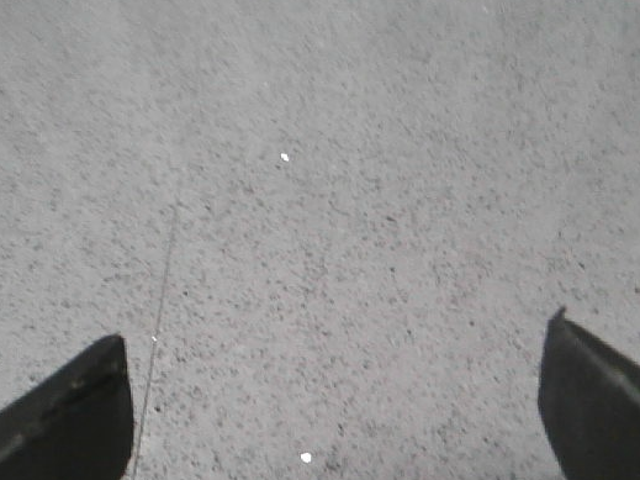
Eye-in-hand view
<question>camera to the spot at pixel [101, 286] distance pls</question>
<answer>Around 0.325 m.</answer>
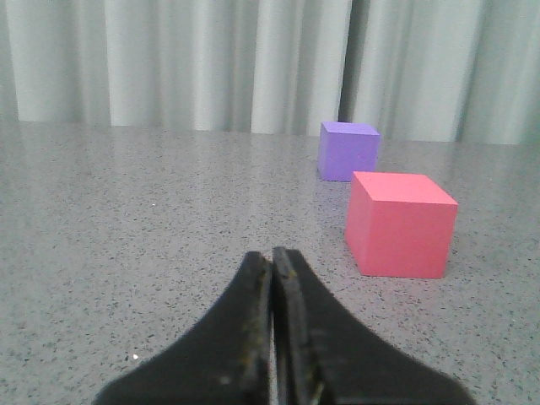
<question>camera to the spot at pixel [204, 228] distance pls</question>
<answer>Around 0.359 m.</answer>
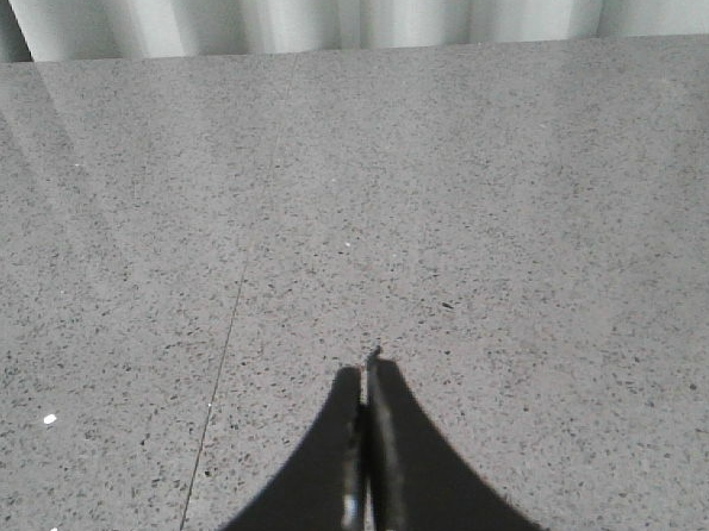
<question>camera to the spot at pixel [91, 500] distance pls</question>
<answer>Around 0.265 m.</answer>
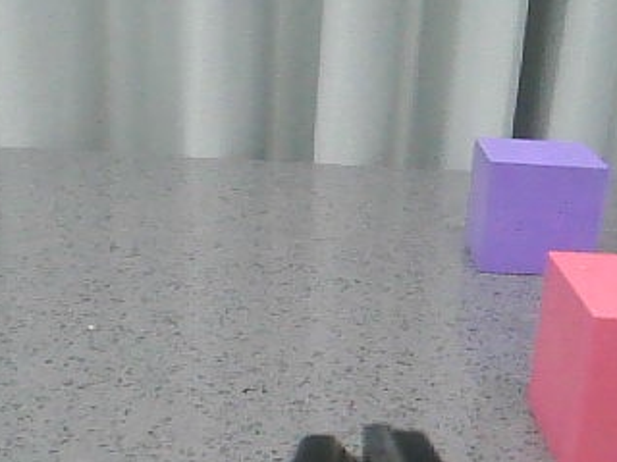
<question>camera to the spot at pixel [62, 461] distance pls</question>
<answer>Around 0.302 m.</answer>
